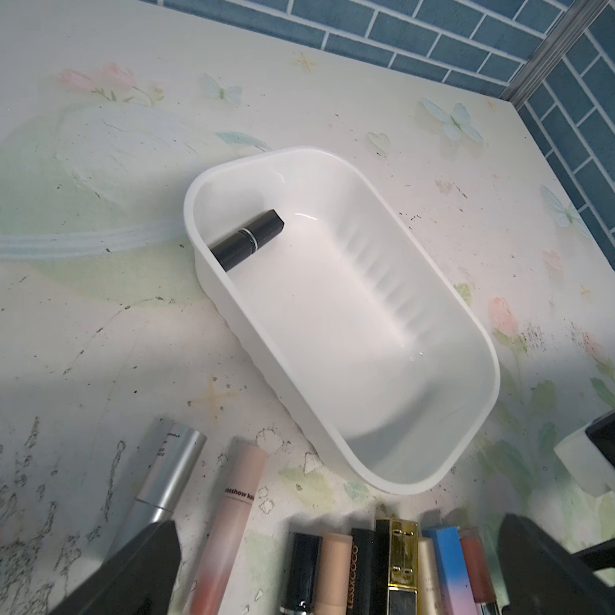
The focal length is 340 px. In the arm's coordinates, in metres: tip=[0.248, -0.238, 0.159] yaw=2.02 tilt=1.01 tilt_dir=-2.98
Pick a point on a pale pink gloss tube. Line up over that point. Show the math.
Pale pink gloss tube: pixel (220, 552)
Going straight down, the gripper lands at: (240, 523)
Offset right in the picture ≈ -0.009 m
Offset up in the picture ≈ -0.014 m
Picture right, in the arm's axes = (cos(yaw), sin(yaw)) = (cos(2.02), sin(2.02)) = (-0.434, 0.901)
Picture up, in the arm's axes = (-sin(yaw), cos(yaw)) = (-0.901, -0.434)
Move = offset right × picture right + offset up × picture up = -0.009 × (-0.434, 0.901) + (-0.014) × (-0.901, -0.434) = (0.017, -0.002) m
Target = tip + move = (0.248, -0.238) + (0.017, -0.002) = (0.265, -0.240) m
Distance to move = √(0.017² + (-0.002)²) = 0.017 m
Lined up before moving (within 0.02 m)? 0.017 < 0.02, so yes
